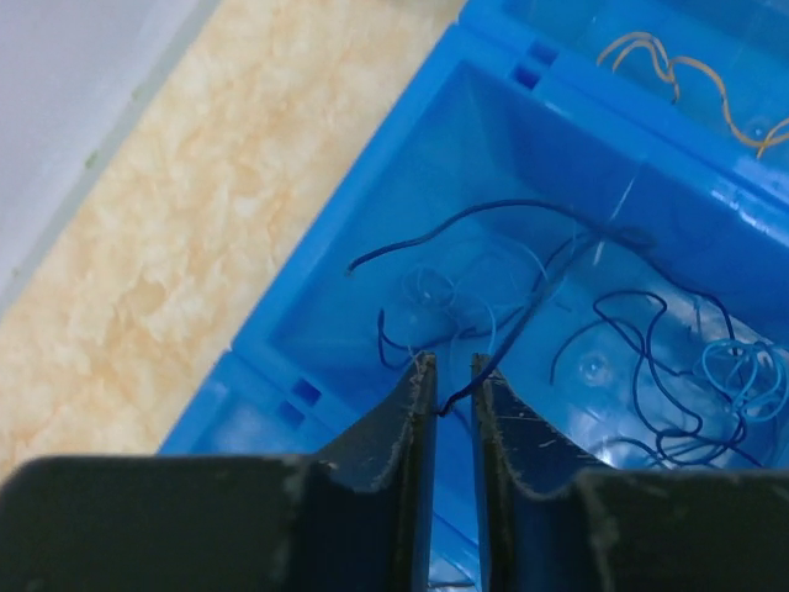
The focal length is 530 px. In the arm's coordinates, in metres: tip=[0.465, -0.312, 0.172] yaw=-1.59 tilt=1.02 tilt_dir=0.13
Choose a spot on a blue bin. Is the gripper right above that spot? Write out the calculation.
Blue bin: pixel (497, 132)
Spot straight below the gripper: (514, 368)
Gap right in the image ≈ 0.001 m
Gap up in the image ≈ 0.107 m
Image right, in the arm's axes = (cos(yaw), sin(yaw)) = (cos(-1.59), sin(-1.59)) = (-0.019, -1.000)
Image up, in the arm's axes = (-sin(yaw), cos(yaw)) = (1.000, -0.019)
Move = gap right × image right + gap up × image up = 0.001 × (-0.019, -1.000) + 0.107 × (1.000, -0.019) = (0.107, -0.003) m
Goal = tip + move = (0.465, -0.312) + (0.107, -0.003) = (0.572, -0.315) m
Distance to move = √(0.107² + (-0.003)²) = 0.107 m
Lined up (within 0.02 m)? 0.107 ≥ 0.02, so no
